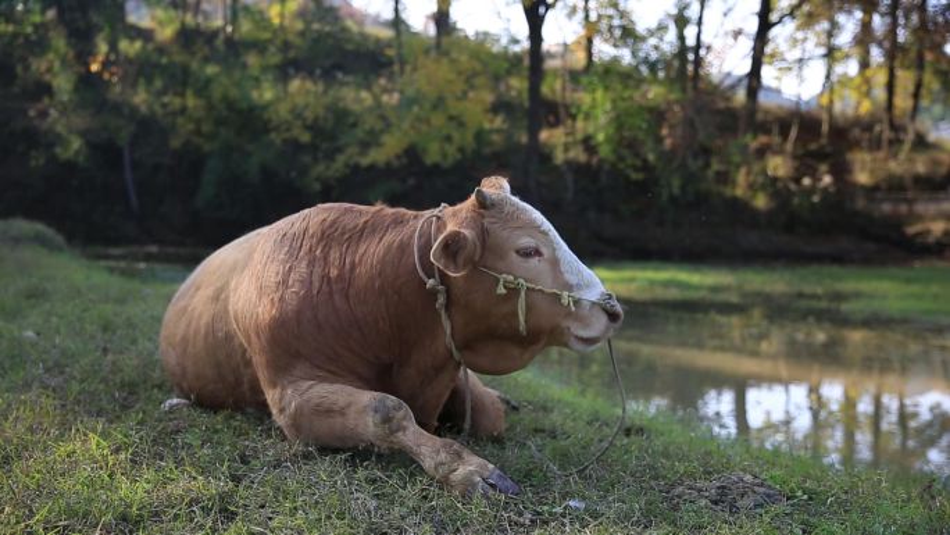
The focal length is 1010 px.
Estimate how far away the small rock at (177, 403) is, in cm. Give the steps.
Opposite edges: (160, 407), (190, 401)
True size ≈ 15.5 cm
Apparent size = √((190 - 160)² + (407 - 401)²) = 31 px
Distance = focal length · true size / apparent size = 1010 · 15.5 / 31 = 505.0 cm
